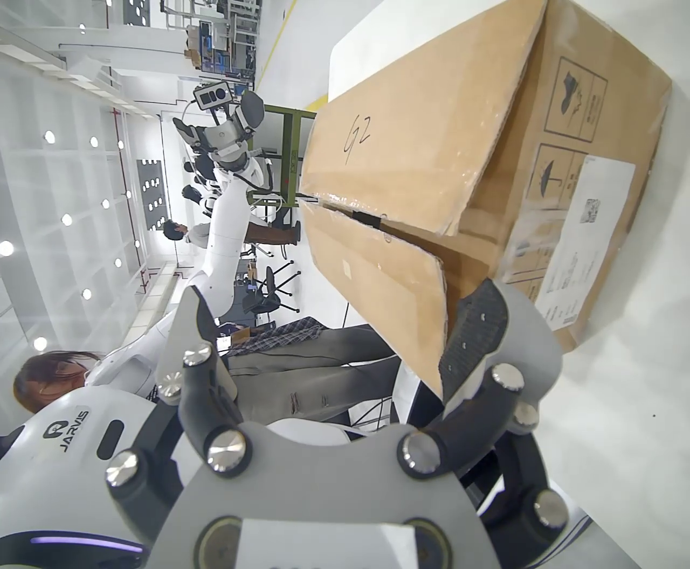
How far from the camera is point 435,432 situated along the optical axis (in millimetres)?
62

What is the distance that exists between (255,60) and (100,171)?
12.832 ft

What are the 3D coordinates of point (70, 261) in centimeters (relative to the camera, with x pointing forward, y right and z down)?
(425.7, -467.9, -28.8)

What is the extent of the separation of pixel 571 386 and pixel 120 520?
589 millimetres

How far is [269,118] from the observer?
1.682m

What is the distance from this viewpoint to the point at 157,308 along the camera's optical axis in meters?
5.228

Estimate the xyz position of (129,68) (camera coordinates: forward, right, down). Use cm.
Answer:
(411.4, -363.3, -369.0)

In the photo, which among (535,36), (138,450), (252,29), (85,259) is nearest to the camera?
(138,450)

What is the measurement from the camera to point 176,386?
77 millimetres

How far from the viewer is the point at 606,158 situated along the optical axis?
0.469 feet

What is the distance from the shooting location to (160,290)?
5.455m

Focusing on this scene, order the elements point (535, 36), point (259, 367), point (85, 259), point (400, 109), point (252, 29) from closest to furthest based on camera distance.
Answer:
point (535, 36), point (400, 109), point (259, 367), point (252, 29), point (85, 259)

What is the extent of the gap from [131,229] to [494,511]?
23.946 feet

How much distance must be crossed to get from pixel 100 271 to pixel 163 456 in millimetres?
6698

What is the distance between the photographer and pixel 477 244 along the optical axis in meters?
0.151

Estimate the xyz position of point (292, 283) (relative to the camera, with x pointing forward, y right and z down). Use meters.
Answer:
(3.632, -0.622, 0.091)

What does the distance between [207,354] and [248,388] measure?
0.920m

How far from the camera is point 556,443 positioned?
24.8 cm

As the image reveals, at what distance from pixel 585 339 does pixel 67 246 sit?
20.871ft

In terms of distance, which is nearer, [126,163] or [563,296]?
[563,296]

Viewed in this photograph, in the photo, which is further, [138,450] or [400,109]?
[400,109]

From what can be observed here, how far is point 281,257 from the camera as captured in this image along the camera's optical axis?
393.2cm

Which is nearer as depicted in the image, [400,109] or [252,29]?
[400,109]
